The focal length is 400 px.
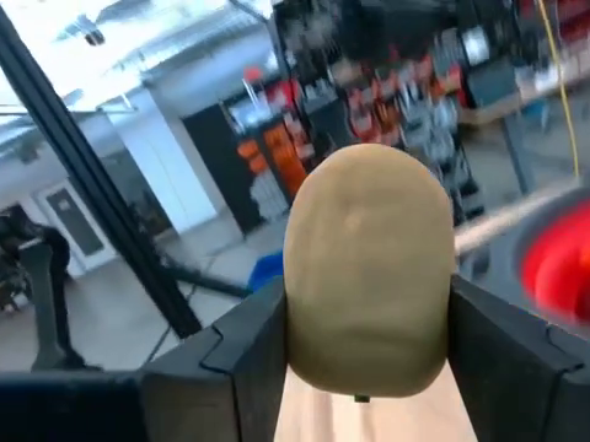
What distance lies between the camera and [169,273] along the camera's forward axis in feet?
1.989

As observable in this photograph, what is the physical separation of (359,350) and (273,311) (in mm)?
26

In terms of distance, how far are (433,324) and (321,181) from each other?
0.152 ft

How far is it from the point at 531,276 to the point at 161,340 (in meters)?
3.439

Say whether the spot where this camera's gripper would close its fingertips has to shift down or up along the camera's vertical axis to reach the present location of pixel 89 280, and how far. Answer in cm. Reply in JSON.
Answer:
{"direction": "down", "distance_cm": 85.1}

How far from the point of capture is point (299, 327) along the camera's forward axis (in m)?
0.095

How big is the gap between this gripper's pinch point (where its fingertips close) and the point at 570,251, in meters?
0.217

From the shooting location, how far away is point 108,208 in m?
0.583

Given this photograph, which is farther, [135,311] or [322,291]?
[135,311]

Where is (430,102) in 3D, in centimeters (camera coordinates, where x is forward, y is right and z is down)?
(205.2, 72.2, -62.9)

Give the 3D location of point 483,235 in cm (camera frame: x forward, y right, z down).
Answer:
(68.9, 34.0, 2.6)

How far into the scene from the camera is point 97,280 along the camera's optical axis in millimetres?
5882

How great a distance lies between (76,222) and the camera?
5557 millimetres

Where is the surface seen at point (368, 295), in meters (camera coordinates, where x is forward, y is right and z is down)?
(0.095, 0.018, 0.018)

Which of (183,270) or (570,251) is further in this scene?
(183,270)

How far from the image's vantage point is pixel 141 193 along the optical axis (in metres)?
4.781

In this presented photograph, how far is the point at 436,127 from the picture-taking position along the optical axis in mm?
2053

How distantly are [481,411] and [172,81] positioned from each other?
188.10 inches

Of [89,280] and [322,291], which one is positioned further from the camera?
[89,280]

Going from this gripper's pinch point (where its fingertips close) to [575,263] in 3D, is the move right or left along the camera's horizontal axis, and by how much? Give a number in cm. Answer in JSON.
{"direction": "right", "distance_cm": 16.4}

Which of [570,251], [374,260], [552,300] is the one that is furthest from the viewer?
[570,251]

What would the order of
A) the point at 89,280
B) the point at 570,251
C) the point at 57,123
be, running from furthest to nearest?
the point at 89,280 > the point at 57,123 > the point at 570,251

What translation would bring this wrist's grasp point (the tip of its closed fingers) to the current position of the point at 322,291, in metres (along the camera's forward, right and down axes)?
(-0.013, -0.012, -0.002)

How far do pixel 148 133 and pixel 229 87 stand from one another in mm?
1104

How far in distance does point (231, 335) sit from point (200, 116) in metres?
4.669

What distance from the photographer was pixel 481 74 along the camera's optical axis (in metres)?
1.985

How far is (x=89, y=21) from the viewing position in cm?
423.6
